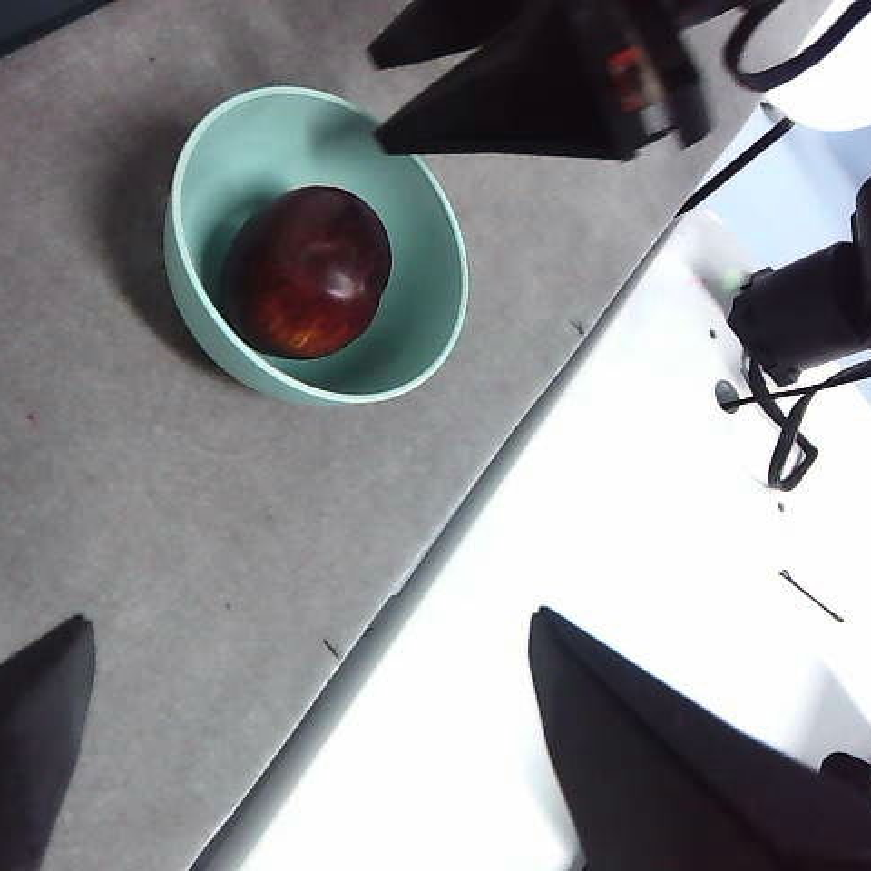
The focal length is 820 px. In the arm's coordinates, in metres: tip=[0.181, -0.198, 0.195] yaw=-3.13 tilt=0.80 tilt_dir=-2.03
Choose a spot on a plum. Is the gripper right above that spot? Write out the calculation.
Plum: pixel (309, 274)
Going straight down, the gripper lands at: (94, 685)
Gap right in the picture ≈ 0.053 m
Gap up in the picture ≈ 0.135 m
Picture right, in the arm's axes = (cos(yaw), sin(yaw)) = (cos(-3.13), sin(-3.13)) = (-1.000, -0.012)
Picture up, in the arm's axes = (-sin(yaw), cos(yaw)) = (0.012, -1.000)
Move = gap right · picture right + gap up · picture up = 0.053 · (-1.000, -0.012) + 0.135 · (0.012, -1.000) = (-0.051, -0.136) m
Goal = tip + move = (0.181, -0.198) + (-0.051, -0.136) = (0.130, -0.334) m
Length of the move = √((-0.051)² + (-0.136)²) = 0.145 m
Lined up (within 0.02 m)? 0.145 ≥ 0.02, so no
